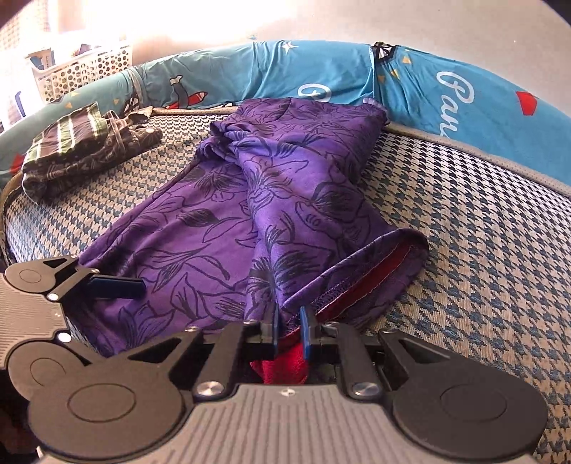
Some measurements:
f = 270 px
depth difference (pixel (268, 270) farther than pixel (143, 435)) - 156 mm
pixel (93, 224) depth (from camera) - 288 mm
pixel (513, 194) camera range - 302 mm
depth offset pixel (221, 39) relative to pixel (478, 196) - 262 mm
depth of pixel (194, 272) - 222 mm
